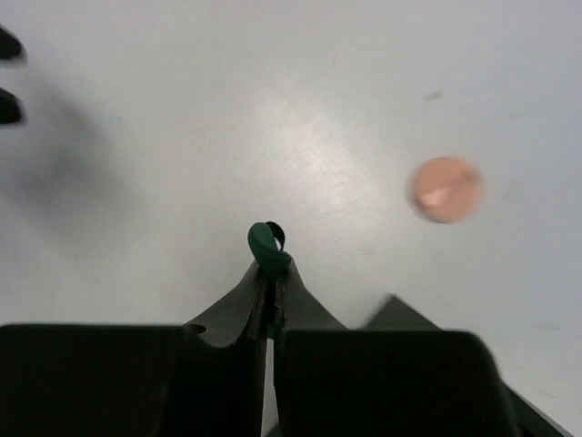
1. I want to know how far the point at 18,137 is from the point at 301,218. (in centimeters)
28.2 cm
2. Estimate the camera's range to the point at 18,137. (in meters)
0.337 m
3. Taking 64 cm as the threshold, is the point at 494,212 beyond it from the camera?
no
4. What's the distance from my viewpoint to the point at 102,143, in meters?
0.334 m
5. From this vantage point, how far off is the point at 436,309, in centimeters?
32.3 cm
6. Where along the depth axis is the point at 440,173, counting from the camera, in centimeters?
31.3 cm
